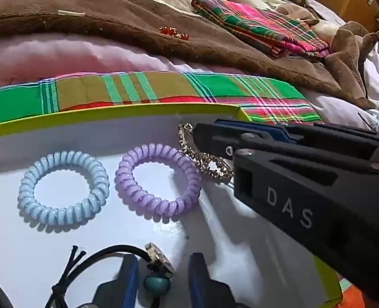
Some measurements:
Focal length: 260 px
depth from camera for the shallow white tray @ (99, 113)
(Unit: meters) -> 0.151
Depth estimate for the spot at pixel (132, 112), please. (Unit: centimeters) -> 16.0
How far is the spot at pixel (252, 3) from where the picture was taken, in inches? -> 33.9
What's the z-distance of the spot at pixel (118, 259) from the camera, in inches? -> 4.8
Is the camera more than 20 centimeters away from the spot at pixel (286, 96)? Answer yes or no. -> yes
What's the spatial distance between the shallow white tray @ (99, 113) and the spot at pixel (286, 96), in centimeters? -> 23.7
